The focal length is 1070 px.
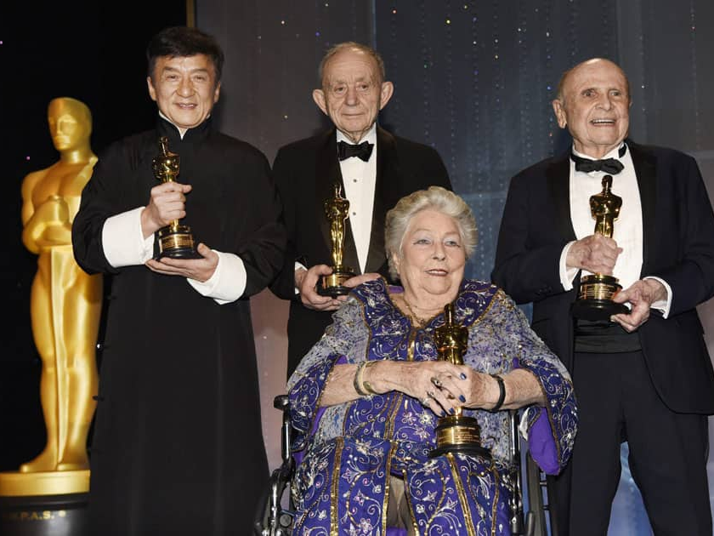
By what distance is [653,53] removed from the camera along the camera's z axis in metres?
5.14

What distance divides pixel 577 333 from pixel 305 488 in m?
1.09

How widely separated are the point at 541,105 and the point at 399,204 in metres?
2.13

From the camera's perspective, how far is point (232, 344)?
3343 mm

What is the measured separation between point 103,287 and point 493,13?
96.2 inches

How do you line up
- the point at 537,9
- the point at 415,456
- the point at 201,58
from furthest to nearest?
1. the point at 537,9
2. the point at 201,58
3. the point at 415,456

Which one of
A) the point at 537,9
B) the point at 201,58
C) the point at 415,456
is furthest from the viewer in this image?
the point at 537,9

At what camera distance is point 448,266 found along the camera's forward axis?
3.21 meters

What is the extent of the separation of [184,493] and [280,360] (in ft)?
7.83

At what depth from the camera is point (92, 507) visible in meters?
3.26

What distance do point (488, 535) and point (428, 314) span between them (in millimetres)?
772

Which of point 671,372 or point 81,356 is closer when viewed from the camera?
point 671,372

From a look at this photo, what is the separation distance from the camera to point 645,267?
345 cm

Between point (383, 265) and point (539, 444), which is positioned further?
point (383, 265)

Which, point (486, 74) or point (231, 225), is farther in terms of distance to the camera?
point (486, 74)

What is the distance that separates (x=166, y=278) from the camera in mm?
3329

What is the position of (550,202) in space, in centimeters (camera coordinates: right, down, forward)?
(65, -22, 359)

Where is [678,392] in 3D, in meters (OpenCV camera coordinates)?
(0.99, 0.38, 3.31)

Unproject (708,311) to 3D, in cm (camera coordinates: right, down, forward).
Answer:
(165, 21, 505)

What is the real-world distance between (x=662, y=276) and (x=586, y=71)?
76 centimetres

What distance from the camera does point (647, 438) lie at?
131 inches

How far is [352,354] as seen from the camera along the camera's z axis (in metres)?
3.10

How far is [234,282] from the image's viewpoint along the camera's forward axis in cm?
328
